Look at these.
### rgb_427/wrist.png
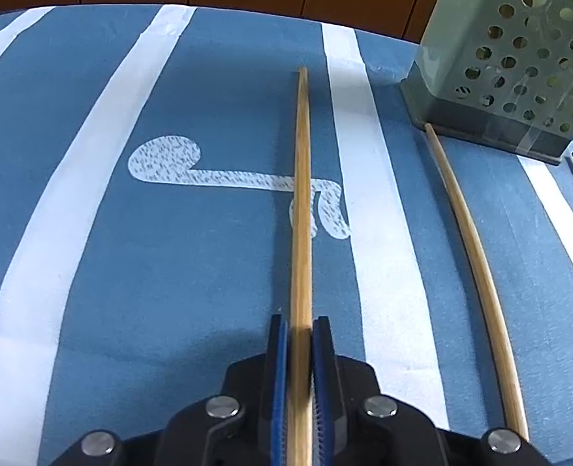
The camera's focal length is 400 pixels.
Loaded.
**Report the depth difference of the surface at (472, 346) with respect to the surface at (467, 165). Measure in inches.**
-3.0

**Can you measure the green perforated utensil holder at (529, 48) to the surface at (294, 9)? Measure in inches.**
48.0

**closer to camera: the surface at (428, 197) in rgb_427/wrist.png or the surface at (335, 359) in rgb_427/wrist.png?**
surface at (335, 359) in rgb_427/wrist.png

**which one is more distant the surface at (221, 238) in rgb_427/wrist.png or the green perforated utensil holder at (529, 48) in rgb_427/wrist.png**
green perforated utensil holder at (529, 48) in rgb_427/wrist.png

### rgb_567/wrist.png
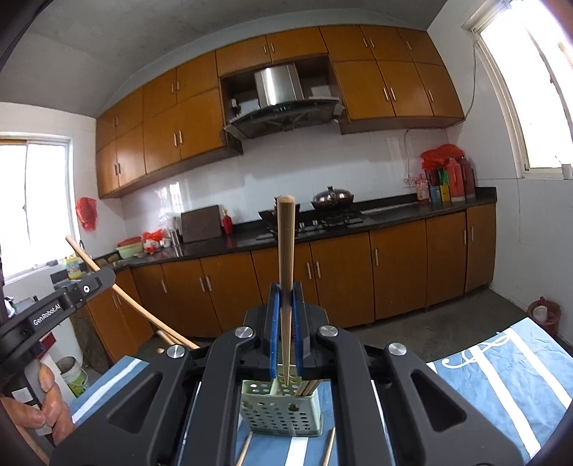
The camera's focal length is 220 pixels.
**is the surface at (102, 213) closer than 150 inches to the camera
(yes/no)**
yes

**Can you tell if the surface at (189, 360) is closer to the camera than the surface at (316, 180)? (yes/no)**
yes

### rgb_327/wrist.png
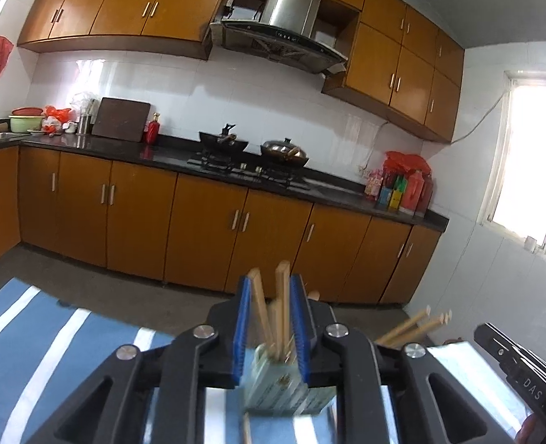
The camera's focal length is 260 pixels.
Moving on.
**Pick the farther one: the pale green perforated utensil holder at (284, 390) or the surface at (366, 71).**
surface at (366, 71)

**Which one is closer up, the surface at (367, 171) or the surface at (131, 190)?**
surface at (131, 190)

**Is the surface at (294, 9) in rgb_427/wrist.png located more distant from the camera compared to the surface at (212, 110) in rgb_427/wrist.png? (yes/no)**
yes

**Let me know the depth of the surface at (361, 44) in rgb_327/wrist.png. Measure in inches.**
53.5

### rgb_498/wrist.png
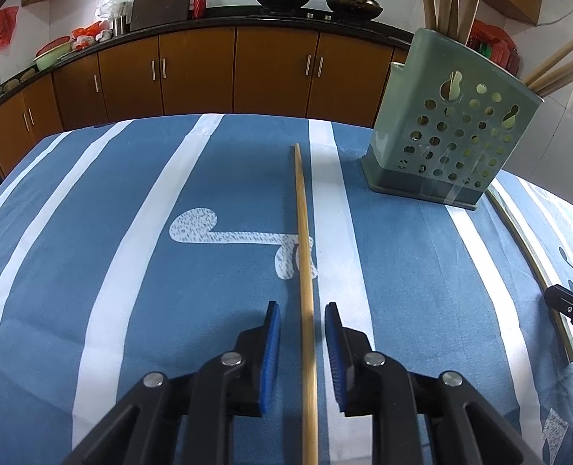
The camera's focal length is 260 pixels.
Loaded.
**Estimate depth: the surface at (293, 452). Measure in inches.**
3.3

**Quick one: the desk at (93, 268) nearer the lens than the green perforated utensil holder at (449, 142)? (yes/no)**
yes

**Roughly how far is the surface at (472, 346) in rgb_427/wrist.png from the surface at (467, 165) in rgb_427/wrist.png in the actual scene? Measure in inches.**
4.7

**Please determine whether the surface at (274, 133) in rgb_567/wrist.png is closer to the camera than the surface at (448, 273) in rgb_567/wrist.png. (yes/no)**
no

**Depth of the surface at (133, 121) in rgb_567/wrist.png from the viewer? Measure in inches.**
61.9

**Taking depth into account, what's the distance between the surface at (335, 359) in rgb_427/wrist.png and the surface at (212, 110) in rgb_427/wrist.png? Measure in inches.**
6.2

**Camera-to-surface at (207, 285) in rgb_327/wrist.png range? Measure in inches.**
59.3

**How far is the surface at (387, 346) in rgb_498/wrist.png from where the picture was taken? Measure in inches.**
4.8

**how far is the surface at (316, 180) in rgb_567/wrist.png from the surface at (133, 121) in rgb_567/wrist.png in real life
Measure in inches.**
74.5

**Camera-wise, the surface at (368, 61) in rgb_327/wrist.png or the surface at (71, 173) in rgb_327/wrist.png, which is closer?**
surface at (71, 173) in rgb_327/wrist.png

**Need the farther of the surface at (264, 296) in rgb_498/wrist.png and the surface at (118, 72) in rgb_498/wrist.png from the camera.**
surface at (118, 72) in rgb_498/wrist.png

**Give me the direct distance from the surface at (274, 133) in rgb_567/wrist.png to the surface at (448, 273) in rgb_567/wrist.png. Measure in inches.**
73.0

